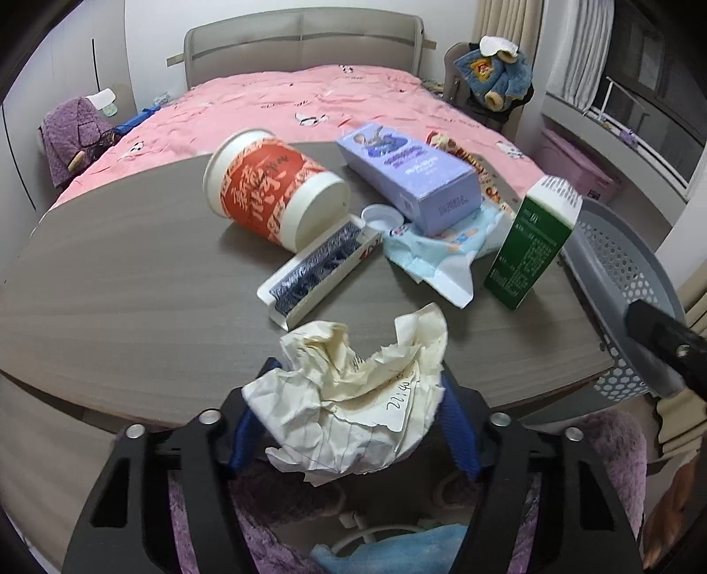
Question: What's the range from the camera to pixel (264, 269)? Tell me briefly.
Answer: About 16.8cm from the camera.

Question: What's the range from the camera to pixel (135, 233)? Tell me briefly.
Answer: About 18.7cm from the camera.

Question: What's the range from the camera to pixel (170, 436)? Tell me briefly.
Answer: About 6.4cm from the camera.

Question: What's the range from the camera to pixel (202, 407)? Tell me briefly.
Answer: About 11.5cm from the camera.

